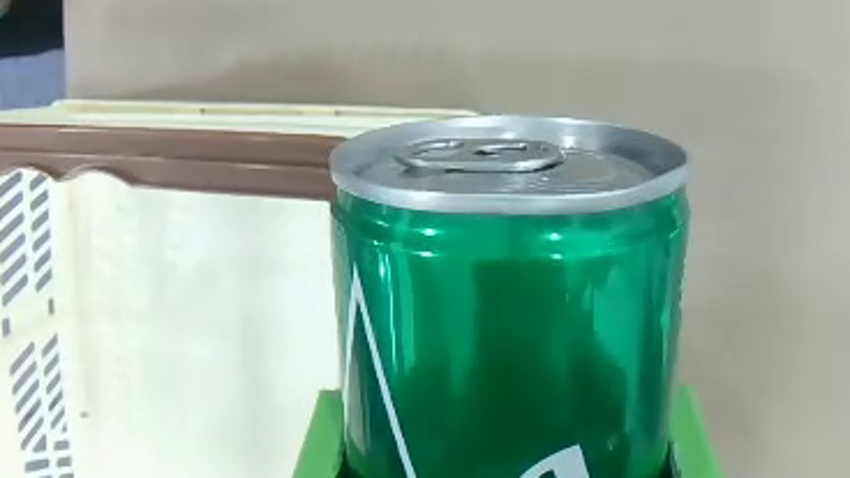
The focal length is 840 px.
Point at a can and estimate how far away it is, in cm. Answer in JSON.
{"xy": [509, 250], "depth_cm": 10.0}
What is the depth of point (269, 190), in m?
0.213
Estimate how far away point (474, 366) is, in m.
0.104
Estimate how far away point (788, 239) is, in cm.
38.3
